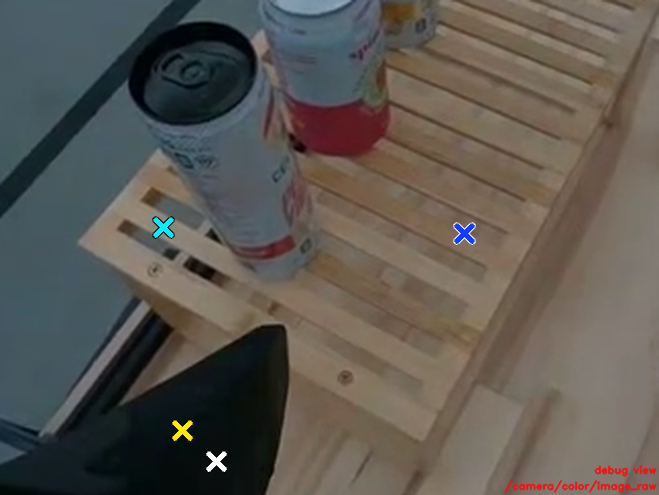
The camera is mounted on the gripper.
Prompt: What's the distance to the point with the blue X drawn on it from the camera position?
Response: 40.4 centimeters

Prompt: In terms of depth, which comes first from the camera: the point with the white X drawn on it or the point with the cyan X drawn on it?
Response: the point with the white X drawn on it

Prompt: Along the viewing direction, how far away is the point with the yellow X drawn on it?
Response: 7.1 centimeters

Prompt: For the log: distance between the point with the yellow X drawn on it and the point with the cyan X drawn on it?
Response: 38.2 centimeters

